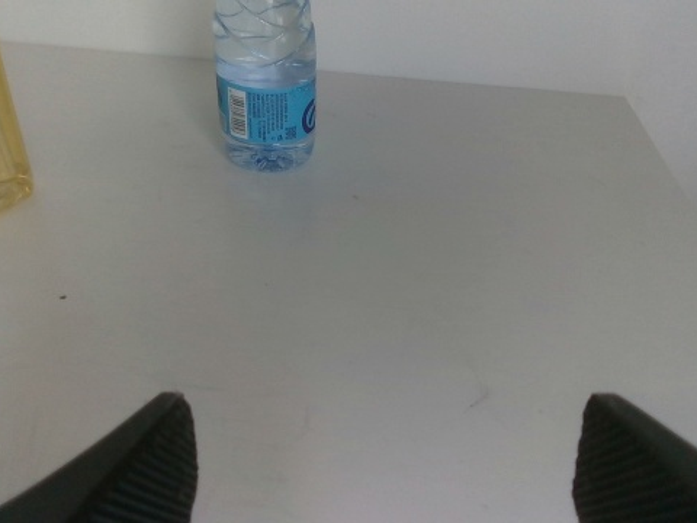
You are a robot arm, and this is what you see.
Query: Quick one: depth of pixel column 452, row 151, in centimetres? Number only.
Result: 50.9
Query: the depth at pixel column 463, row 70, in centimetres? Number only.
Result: 61.3
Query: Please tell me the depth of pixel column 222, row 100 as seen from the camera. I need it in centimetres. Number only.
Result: 43.7
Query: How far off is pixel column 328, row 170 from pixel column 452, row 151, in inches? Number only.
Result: 4.1
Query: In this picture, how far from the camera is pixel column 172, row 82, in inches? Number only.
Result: 23.1
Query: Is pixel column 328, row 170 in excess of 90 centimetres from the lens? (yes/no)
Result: no
